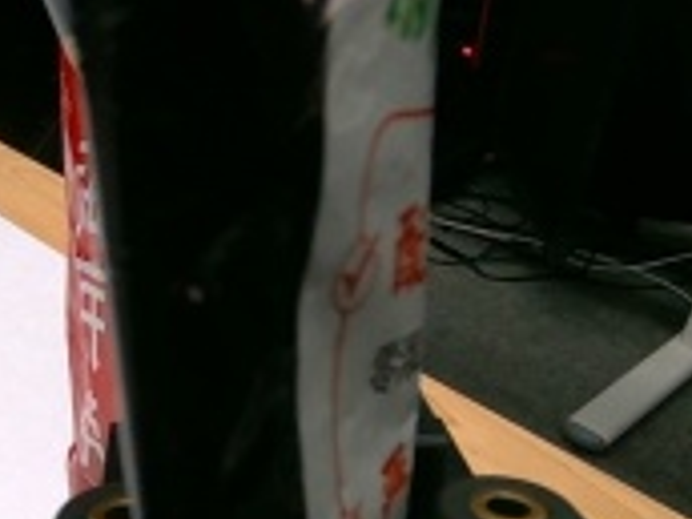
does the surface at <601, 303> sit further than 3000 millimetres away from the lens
No

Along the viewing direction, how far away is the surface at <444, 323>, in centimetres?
164.5 centimetres, roughly.

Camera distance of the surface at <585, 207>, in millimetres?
Around 1672 millimetres.

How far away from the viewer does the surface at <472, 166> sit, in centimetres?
216.2 centimetres, roughly.

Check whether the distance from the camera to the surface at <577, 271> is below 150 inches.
Yes

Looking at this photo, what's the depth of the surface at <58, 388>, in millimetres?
Maybe 322 millimetres.

